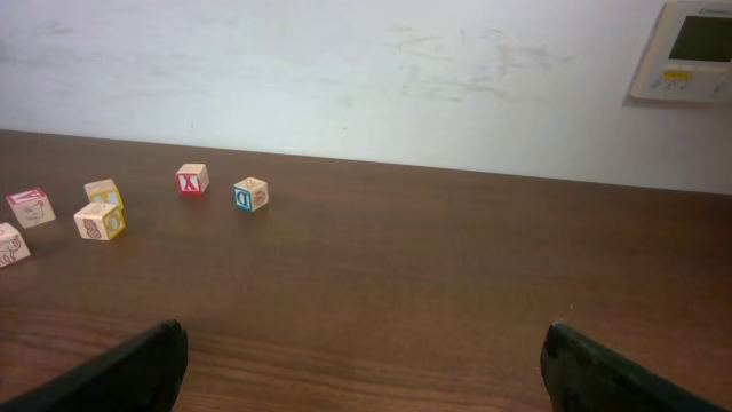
1. Please compute the straight-line distance between the point at (23,33) and the point at (211,240).
[1] 510 millimeters
[2] 825 millimeters
1
2. What's the spatial distance between the point at (495,98) and the point at (613,213)?
[1] 144 millimeters
[2] 235 millimeters
2
3. The point at (378,174) — depth?
[1] 1026 millimeters
[2] 585 millimeters
2
4. Quick one: the point at (29,177) or the point at (211,240), which is farther out from the camera?
[1] the point at (211,240)
[2] the point at (29,177)
2
5. please estimate depth for the point at (23,33)
[1] 1106 millimeters
[2] 3999 millimeters
[3] 2103 millimeters
[4] 582 millimeters
4
6. How far away from the viewer does the point at (613,213) sit?
[1] 1026 millimeters
[2] 520 millimeters
2
7. Which one is closer up, the point at (69,345) or the point at (495,98)?
[1] the point at (495,98)
[2] the point at (69,345)
2
